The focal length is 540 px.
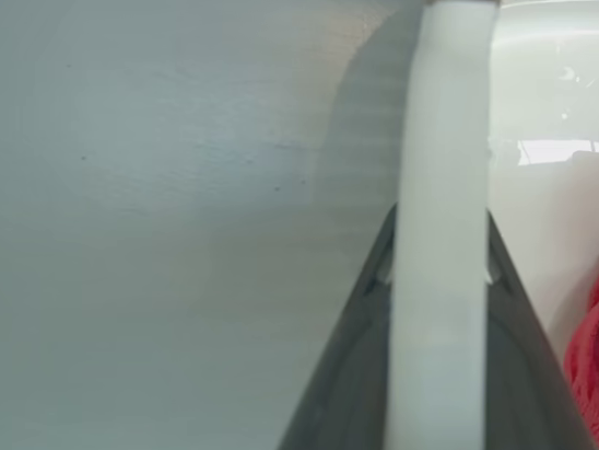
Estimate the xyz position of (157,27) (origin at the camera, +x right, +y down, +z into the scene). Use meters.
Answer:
(-0.051, -0.073, 0.211)

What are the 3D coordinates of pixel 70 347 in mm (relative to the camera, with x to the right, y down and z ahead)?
(-84, 46, 229)

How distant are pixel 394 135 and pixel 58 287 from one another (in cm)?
13.8

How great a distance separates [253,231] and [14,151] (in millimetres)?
88

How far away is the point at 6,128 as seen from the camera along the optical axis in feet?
0.712

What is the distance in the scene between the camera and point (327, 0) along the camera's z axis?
0.206 meters

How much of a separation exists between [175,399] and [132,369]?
0.066 ft

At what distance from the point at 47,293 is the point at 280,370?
0.091m

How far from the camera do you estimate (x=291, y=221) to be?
0.724ft

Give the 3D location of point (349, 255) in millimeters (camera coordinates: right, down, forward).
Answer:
(21, 13, 223)

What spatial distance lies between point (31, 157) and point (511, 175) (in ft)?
0.581

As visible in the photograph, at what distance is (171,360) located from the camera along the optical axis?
23.1cm

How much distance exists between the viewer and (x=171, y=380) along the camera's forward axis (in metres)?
0.232

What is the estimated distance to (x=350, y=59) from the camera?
0.689 ft

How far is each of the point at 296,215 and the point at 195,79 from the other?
6.4 cm

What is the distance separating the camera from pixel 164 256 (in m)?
0.223

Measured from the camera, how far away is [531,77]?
19.1 centimetres

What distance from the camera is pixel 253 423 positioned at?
236 mm
